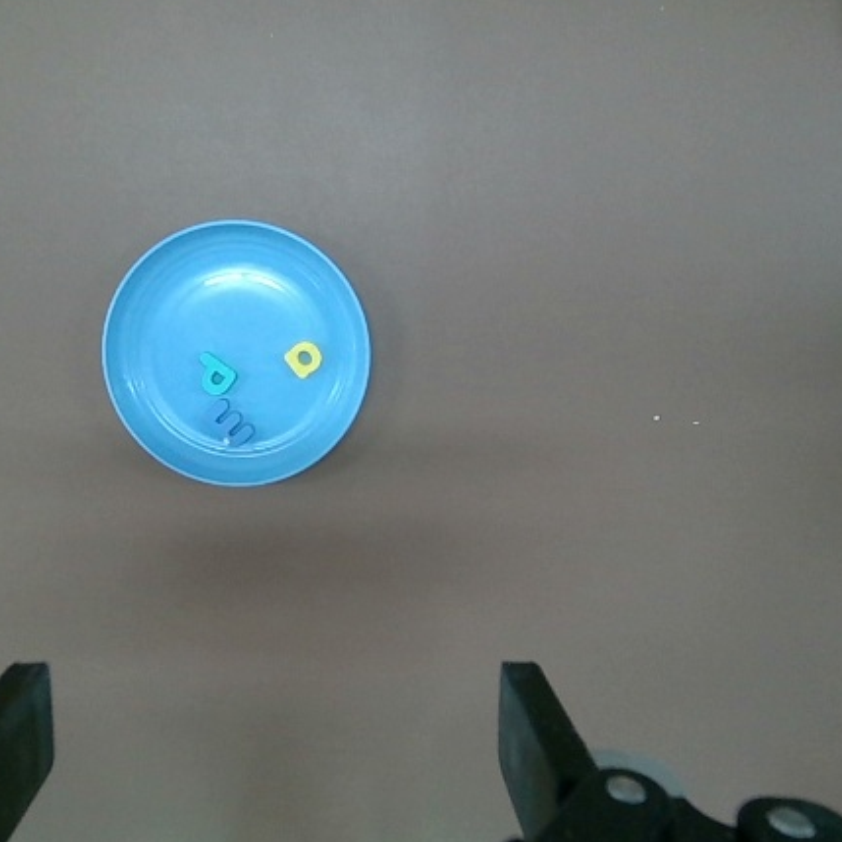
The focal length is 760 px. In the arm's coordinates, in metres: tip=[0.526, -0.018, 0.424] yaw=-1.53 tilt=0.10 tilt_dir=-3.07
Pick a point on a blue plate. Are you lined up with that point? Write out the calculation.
Blue plate: at (173, 305)
Spot straight below the gripper: (310, 368)
Error right in the picture ≈ -0.100 m
Error up in the picture ≈ 0.049 m
Picture right, in the arm's axes = (cos(yaw), sin(yaw)) = (cos(-1.53), sin(-1.53)) = (0.041, -0.999)
Picture up, in the arm's axes = (-sin(yaw), cos(yaw)) = (0.999, 0.041)
Move = error right · picture right + error up · picture up = -0.100 · (0.041, -0.999) + 0.049 · (0.999, 0.041) = (0.045, 0.102) m
Goal = tip + move = (0.526, -0.018) + (0.045, 0.102) = (0.571, 0.084) m
Distance to move = √(0.045² + 0.102²) = 0.111 m
Lined up (within 0.02 m)? 0.111 ≥ 0.02, so no
